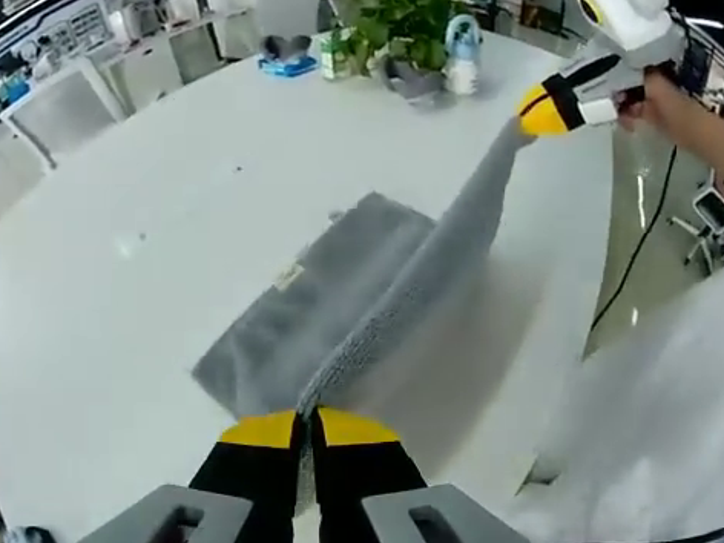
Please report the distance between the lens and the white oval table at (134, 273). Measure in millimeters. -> I'd estimate 382 millimeters.
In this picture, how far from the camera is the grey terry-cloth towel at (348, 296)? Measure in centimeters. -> About 36.3 centimeters from the camera.
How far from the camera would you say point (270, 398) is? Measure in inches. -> It's roughly 11.6 inches from the lens.
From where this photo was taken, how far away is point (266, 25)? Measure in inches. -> Around 95.5 inches.
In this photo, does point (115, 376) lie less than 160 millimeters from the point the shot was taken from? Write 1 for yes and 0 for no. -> 0
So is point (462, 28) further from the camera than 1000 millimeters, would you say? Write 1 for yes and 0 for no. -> 0
